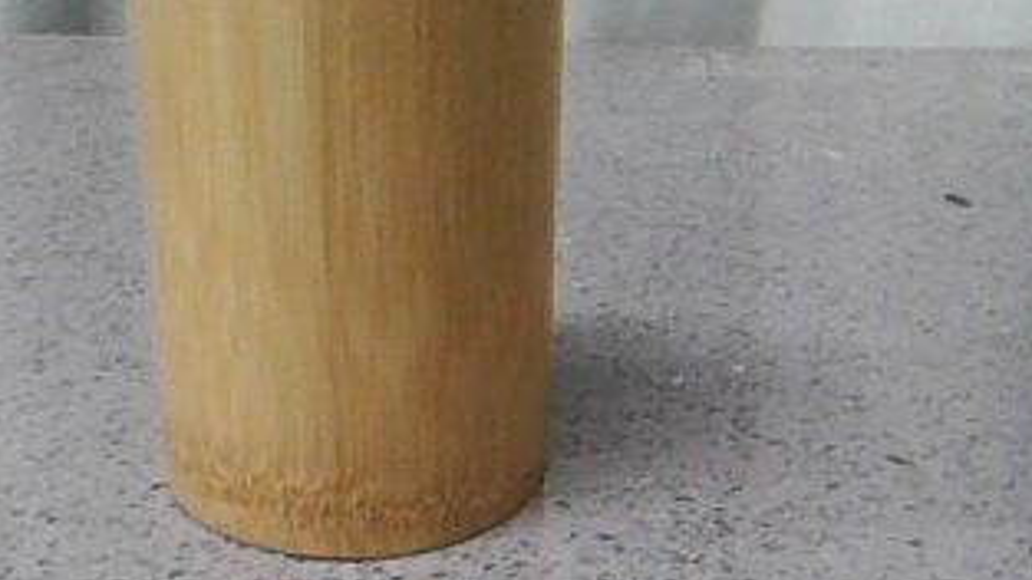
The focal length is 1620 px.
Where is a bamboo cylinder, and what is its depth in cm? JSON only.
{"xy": [347, 18], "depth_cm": 26.0}
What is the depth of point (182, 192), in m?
0.285
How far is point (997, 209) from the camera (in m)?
0.486
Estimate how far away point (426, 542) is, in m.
0.308
